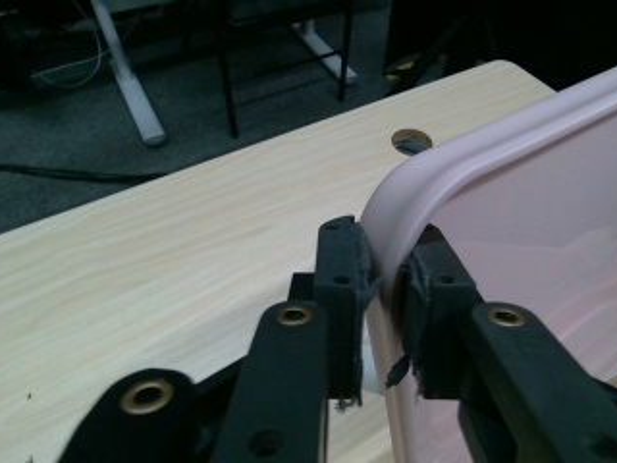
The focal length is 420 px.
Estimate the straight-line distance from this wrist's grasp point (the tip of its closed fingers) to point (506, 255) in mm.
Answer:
87

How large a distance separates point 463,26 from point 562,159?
1.403 metres

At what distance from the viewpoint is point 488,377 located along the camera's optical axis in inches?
2.48

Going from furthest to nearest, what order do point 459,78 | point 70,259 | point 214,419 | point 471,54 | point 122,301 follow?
point 471,54 > point 459,78 > point 70,259 > point 122,301 > point 214,419

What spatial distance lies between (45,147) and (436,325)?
1.601 m

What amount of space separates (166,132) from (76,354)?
48.36 inches

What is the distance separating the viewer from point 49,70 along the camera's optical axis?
1.640m

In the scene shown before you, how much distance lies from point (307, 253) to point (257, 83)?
4.491ft

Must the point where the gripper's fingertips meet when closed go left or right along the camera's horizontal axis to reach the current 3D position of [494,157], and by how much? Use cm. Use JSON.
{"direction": "right", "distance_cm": 2.9}

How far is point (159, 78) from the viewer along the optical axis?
163.2cm

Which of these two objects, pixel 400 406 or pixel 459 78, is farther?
pixel 459 78

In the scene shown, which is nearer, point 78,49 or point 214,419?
point 214,419

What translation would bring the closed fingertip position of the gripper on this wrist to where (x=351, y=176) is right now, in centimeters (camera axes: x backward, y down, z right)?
(-34.7, -6.8, 3.0)

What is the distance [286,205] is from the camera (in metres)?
0.434

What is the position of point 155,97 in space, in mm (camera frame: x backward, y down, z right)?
(-1559, -486, -551)

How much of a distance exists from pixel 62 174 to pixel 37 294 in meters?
1.107

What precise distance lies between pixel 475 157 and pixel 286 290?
0.287 meters

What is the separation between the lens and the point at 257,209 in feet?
1.415

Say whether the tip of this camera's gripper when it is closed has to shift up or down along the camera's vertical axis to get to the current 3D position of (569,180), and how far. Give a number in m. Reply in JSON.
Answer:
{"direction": "up", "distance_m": 0.029}

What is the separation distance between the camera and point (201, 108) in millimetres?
1526

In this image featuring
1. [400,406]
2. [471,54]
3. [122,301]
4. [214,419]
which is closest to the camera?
[214,419]

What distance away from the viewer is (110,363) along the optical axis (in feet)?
1.103

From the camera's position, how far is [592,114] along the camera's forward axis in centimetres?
12.0

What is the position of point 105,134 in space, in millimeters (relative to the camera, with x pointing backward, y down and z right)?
(-1439, -324, -671)

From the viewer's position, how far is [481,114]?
1.726ft

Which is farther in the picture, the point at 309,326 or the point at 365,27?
the point at 365,27

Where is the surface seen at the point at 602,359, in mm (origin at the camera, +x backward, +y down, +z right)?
(-223, 73, 166)
